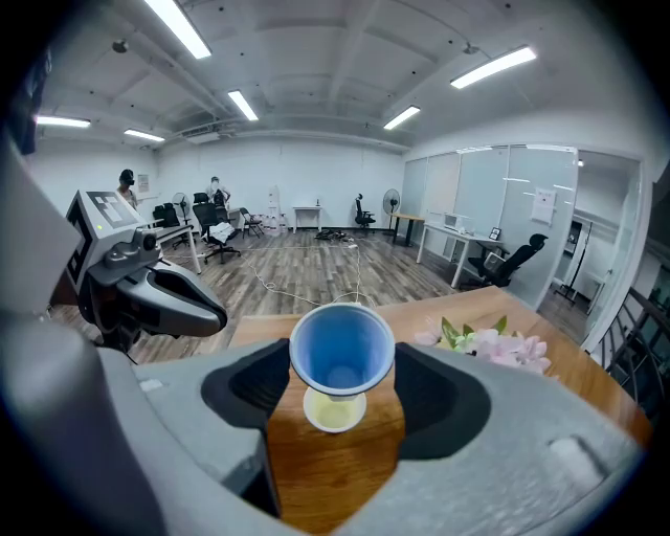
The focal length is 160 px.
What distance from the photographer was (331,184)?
14.901ft

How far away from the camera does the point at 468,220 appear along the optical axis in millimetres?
2027

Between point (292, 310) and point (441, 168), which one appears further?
point (441, 168)

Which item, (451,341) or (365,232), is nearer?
(451,341)

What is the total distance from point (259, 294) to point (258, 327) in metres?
1.578

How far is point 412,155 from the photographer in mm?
4054

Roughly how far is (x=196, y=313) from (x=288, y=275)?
2173 mm

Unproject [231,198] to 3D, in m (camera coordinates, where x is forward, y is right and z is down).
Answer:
(4.111, -3.268, -2.029)

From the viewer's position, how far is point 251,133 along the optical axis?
327.2 cm

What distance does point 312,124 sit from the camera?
11.989 feet

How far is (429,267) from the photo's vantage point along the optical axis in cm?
275.3

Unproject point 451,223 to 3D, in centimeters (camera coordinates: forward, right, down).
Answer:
(237.8, 197.2, -71.7)

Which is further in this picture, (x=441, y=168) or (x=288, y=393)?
(x=441, y=168)

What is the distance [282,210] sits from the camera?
4.549 metres

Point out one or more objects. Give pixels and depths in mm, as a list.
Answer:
- pale yellow cup [335,410]: 160 mm

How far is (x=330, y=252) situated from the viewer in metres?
3.141

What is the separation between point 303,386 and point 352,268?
2.325 metres

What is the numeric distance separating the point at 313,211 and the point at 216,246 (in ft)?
9.640
